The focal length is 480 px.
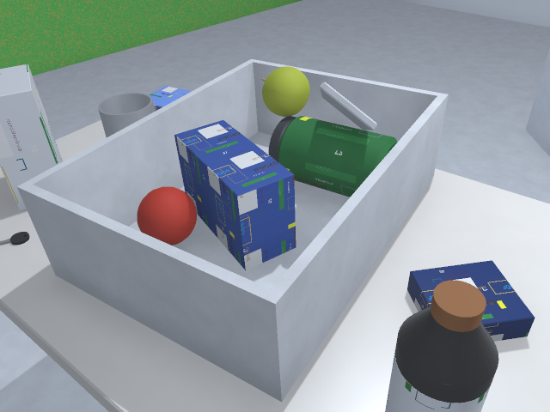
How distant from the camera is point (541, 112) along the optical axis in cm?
189.0

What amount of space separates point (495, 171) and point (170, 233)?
156.9cm

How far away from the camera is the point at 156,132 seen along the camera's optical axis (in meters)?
0.593

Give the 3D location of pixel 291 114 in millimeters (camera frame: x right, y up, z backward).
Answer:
(23, 124, -648)

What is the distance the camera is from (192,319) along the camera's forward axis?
411 millimetres

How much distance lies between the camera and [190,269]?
0.368 meters

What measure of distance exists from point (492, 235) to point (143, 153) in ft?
1.403

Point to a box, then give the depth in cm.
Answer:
(23, 130), 59.0 cm

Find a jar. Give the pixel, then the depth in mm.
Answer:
(327, 153), 585 mm

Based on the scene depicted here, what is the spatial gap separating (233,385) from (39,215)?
253 mm

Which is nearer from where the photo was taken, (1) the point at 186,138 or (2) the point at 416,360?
(2) the point at 416,360

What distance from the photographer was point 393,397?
34.0 cm

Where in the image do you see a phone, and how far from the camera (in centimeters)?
(347, 107), 47.4 centimeters

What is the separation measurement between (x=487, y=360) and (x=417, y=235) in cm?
28.0

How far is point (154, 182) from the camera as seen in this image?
2.017ft

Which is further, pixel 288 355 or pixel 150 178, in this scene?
pixel 150 178

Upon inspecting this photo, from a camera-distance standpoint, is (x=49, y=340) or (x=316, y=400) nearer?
(x=316, y=400)

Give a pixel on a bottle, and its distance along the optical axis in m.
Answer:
(443,354), 0.290 m

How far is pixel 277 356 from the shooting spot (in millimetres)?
365

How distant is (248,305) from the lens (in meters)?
0.349

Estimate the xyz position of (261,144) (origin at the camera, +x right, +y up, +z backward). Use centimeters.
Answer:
(-2.1, 9.7, -75.4)
